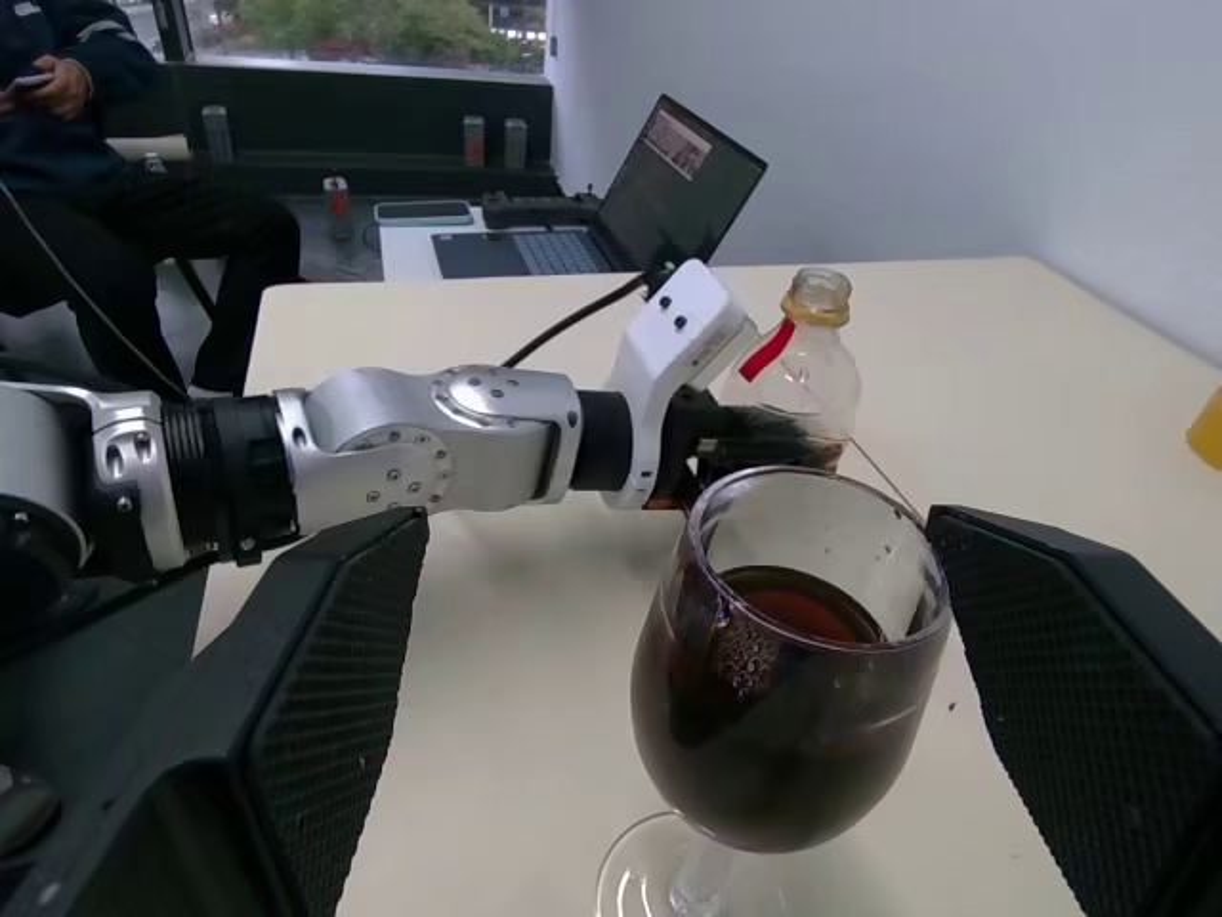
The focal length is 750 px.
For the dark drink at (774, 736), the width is 7 centimeters.
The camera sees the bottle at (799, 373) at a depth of 37 centimeters.
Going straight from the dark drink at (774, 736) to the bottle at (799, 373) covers 23 centimeters.
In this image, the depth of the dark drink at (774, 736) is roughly 17 centimeters.
